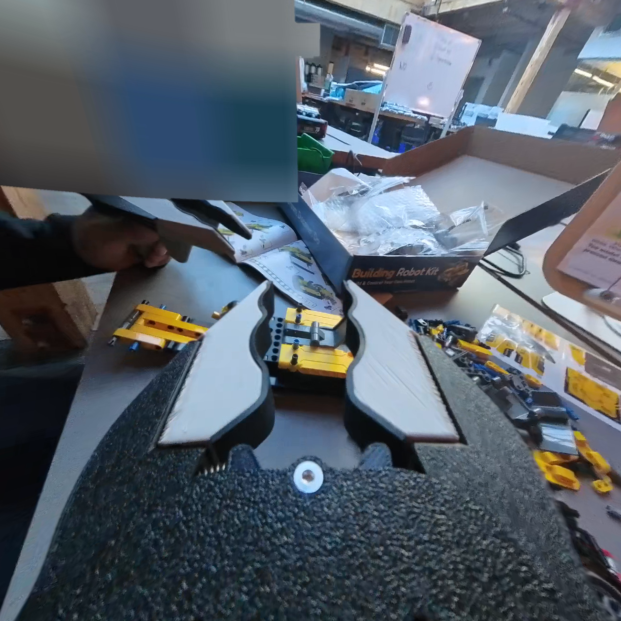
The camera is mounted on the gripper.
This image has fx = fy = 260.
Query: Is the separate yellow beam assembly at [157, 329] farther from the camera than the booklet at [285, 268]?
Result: no
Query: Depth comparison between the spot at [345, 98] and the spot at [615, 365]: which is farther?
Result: the spot at [345, 98]
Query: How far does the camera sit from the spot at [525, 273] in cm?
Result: ~49.7 cm
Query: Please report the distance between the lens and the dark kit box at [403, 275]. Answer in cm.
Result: ~34.4 cm
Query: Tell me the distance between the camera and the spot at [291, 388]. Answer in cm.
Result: ~22.9 cm
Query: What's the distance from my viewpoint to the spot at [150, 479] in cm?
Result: ~5.5 cm
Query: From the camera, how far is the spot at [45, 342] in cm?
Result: ~90.4 cm
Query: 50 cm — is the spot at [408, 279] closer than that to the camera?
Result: yes
